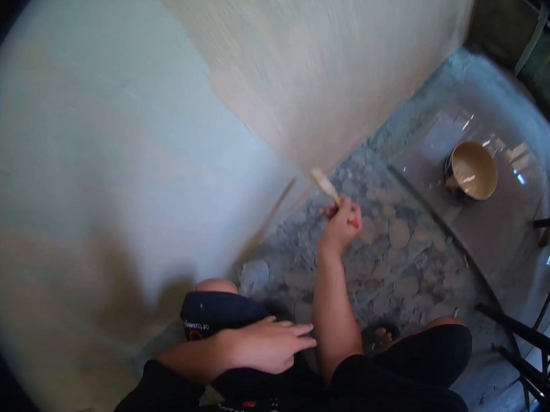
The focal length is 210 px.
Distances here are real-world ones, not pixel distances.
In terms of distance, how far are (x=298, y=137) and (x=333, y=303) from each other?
0.33 metres

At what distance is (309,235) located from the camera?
0.67 m

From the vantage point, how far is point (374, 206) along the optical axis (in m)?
0.60

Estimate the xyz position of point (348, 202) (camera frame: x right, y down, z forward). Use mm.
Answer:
(144, -6, 402)

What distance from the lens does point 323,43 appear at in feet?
0.78

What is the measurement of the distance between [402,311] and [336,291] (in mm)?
365

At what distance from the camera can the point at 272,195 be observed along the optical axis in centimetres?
51.0

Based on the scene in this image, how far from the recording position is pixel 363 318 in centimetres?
56.4

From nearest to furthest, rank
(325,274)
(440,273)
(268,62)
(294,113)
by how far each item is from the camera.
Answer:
(268,62), (294,113), (325,274), (440,273)

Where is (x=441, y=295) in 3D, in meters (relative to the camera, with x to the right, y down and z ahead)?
(0.525, 0.293, 0.472)

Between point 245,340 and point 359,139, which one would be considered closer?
point 245,340

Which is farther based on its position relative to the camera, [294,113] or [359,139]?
[359,139]

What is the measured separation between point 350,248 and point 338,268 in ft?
0.85

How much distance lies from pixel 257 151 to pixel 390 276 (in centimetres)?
54.0

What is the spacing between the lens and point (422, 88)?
1.851ft

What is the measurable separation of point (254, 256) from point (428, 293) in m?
0.60

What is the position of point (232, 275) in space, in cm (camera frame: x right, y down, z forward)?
(-15.2, 24.3, 70.5)

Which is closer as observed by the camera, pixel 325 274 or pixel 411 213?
pixel 325 274

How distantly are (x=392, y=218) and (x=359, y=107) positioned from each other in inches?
13.58

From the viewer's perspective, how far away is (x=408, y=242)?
55.3cm

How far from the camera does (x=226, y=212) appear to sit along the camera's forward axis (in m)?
0.42

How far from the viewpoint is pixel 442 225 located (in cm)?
50.8

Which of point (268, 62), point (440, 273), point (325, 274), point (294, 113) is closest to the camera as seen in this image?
point (268, 62)
